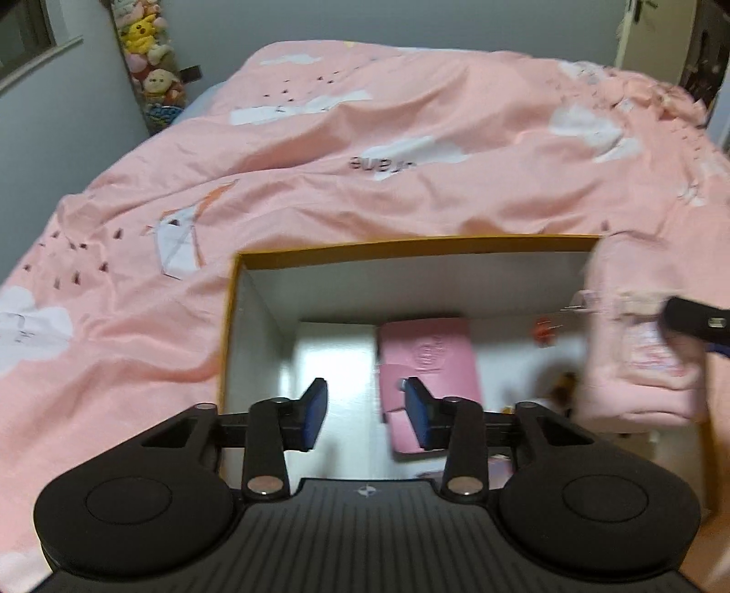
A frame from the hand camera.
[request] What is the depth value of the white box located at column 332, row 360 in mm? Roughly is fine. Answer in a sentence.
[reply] That's 247 mm.
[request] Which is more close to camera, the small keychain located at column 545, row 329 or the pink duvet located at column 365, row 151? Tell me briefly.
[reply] The small keychain.
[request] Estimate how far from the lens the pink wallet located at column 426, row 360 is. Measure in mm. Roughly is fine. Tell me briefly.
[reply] Maybe 246 mm.
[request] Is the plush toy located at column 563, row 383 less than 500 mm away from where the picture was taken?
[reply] Yes.
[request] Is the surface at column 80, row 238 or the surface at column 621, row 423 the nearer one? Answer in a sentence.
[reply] The surface at column 621, row 423 is nearer the lens.
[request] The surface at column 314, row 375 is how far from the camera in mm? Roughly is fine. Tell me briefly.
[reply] About 241 mm.
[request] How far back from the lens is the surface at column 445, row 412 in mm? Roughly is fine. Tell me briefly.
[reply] Depth: 103 mm.
